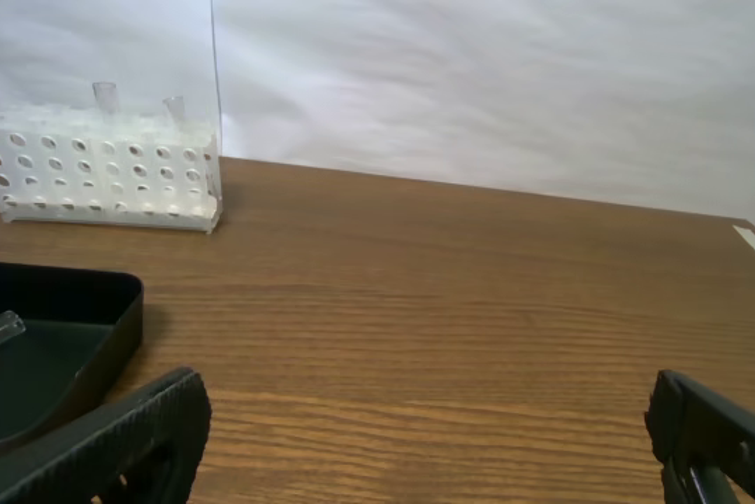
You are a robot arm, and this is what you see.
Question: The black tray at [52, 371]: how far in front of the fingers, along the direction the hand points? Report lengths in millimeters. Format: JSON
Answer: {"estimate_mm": 143}

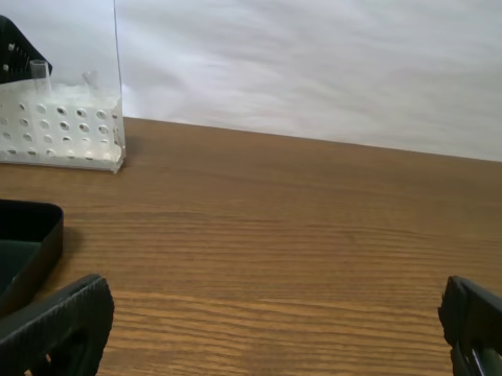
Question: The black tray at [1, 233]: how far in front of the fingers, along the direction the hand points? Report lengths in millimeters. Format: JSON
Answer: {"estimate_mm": 185}

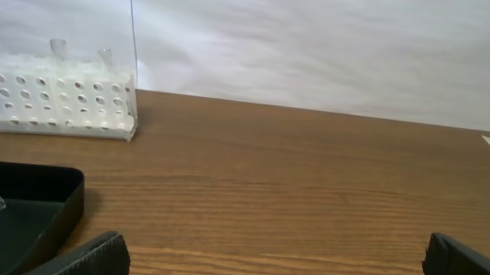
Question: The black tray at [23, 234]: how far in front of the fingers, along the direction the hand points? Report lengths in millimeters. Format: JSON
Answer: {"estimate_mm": 143}

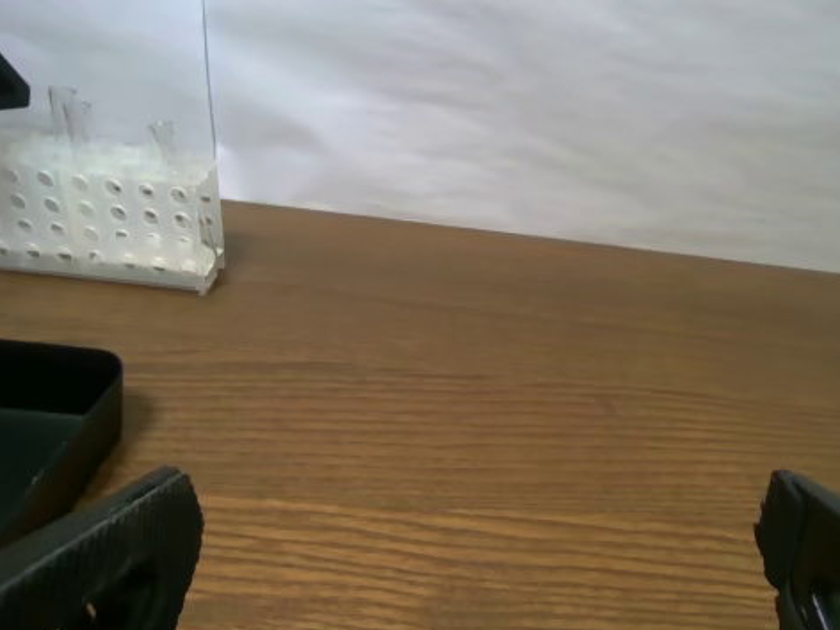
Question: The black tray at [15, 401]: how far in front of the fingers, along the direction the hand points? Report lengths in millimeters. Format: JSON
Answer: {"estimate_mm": 185}

